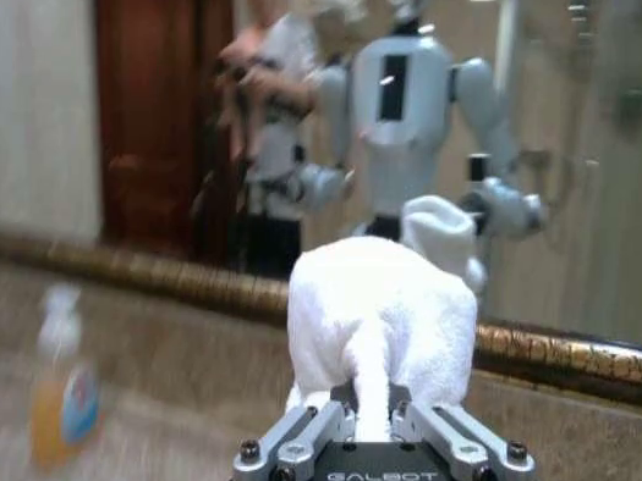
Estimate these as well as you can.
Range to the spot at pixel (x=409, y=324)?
Approx. 21.2 cm.
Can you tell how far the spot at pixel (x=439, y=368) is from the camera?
Approx. 20.9 cm.
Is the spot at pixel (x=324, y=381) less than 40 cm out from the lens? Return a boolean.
True
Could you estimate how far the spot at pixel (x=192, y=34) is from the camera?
Approx. 190.4 cm.
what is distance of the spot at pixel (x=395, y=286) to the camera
Approx. 21.7 cm.
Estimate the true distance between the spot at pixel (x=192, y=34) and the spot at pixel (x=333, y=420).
Approx. 199.6 cm.
